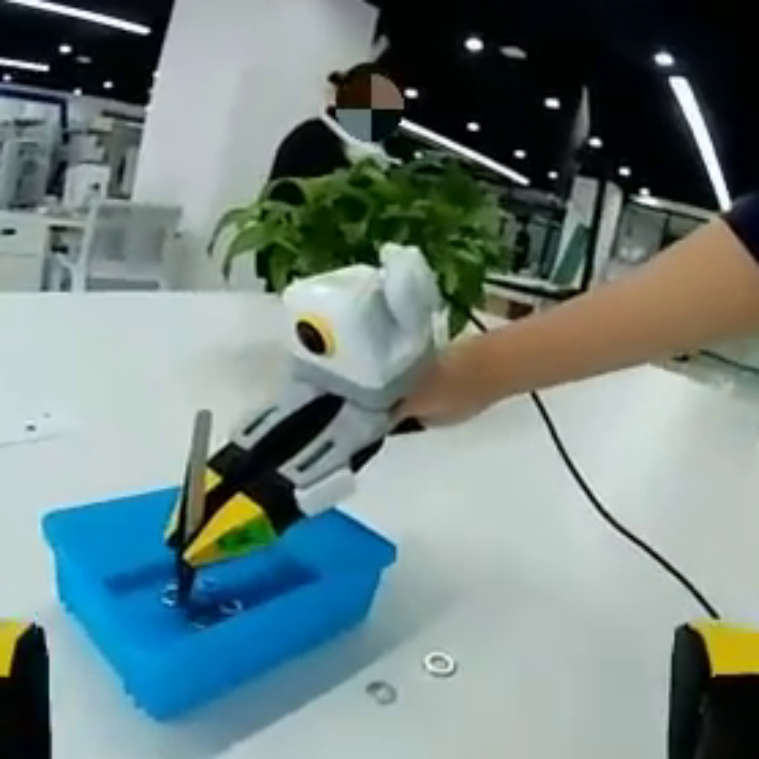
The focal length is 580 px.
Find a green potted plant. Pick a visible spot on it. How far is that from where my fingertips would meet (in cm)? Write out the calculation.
Where the fingertips would meet: at (371, 642), depth ≈ 11.6 cm
Green potted plant: at (427, 206), depth ≈ 74.8 cm
Forward = object depth - fingertip depth = 74.8 - 11.6 = 63.2 cm
Right of the fingertips ≈ 9.3 cm
Down from the fingertips ≈ -28.2 cm
Straight-line distance = sqrt(forward^2 + right^2 + down^2) = sqrt(63.2^2 + 9.3^2 + (-28.2)^2) = 69.8 cm
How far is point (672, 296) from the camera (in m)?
0.29
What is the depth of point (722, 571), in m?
0.44
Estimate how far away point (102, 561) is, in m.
0.30
